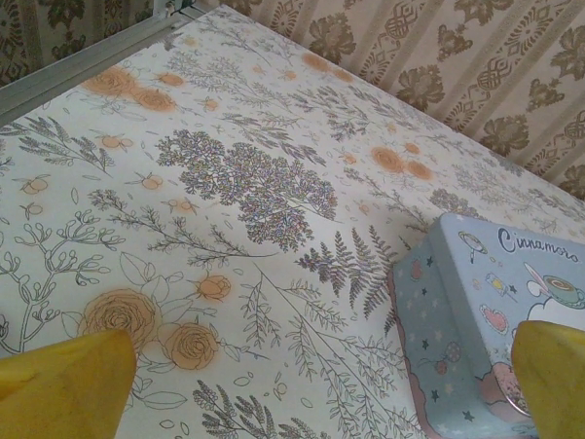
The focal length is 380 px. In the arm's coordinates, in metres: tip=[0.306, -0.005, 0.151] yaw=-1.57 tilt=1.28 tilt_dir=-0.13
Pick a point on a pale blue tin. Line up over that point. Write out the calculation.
Pale blue tin: at (487, 312)
Spot straight below the gripper: below the image
Gap right in the image ≈ 0.130 m
Gap up in the image ≈ 0.069 m
Image right, in the arm's axes = (cos(yaw), sin(yaw)) = (cos(-1.57), sin(-1.57)) = (0.001, -1.000)
Image up, in the arm's axes = (-sin(yaw), cos(yaw)) = (1.000, 0.001)
Move = gap right × image right + gap up × image up = 0.130 × (0.001, -1.000) + 0.069 × (1.000, 0.001) = (0.069, -0.130) m
New position = tip + move = (0.306, -0.005) + (0.069, -0.130) = (0.375, -0.135) m
Distance to move = √(0.069² + (-0.130)²) = 0.147 m
Lined up before the move (within 0.02 m)? 0.147 ≥ 0.02, so no
